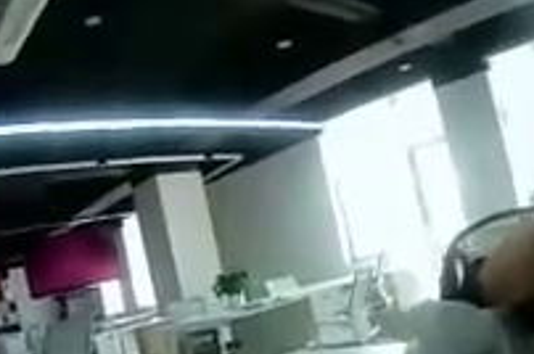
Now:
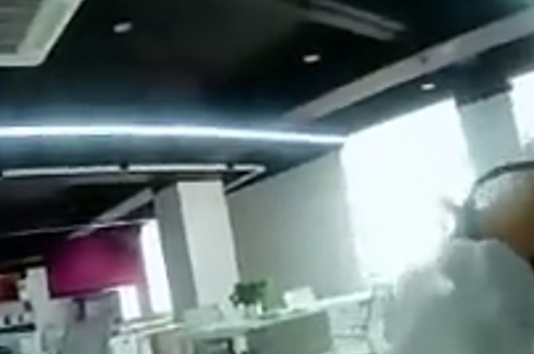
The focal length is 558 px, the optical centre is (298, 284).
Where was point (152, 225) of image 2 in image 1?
[132, 219]
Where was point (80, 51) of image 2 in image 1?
[52, 47]
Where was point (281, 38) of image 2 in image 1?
[254, 24]
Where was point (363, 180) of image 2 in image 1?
[342, 165]
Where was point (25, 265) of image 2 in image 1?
[6, 265]
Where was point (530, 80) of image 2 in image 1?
[506, 58]
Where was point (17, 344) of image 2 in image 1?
[2, 346]
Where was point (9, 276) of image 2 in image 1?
out of view
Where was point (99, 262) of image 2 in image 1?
[80, 259]
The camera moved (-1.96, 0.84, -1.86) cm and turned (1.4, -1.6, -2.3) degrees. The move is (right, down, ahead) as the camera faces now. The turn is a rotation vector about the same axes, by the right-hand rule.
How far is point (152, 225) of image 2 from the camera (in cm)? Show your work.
Match in image 1: (132, 219)
Lens distortion: too large to triangulate
Depth ≈ 531.1 cm
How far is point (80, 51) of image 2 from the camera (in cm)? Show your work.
Match in image 1: (52, 47)
Lens distortion: too large to triangulate
Depth ≈ 297.2 cm
